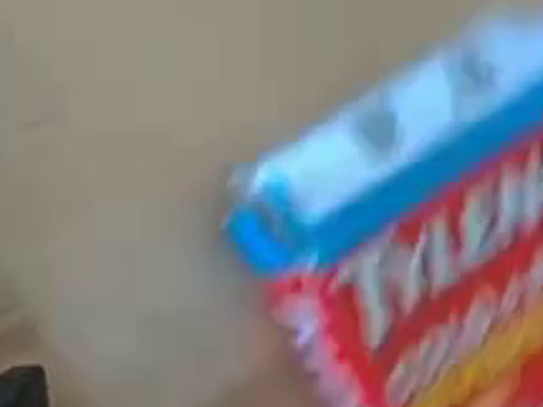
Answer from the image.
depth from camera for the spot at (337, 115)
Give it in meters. about 0.181 meters
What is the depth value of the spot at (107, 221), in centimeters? about 16.3 centimeters
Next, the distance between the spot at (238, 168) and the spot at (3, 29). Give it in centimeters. about 5.4 centimeters
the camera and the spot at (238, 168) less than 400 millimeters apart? yes
